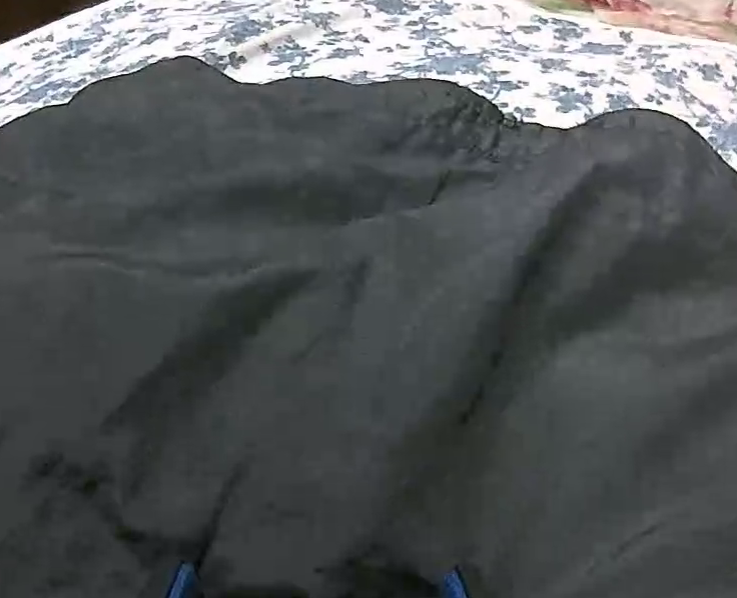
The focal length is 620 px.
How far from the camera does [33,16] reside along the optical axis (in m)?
1.09

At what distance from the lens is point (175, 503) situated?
132 mm

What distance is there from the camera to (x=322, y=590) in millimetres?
119

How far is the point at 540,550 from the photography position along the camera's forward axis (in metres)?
0.13

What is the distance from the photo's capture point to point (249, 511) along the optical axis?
5.18 inches
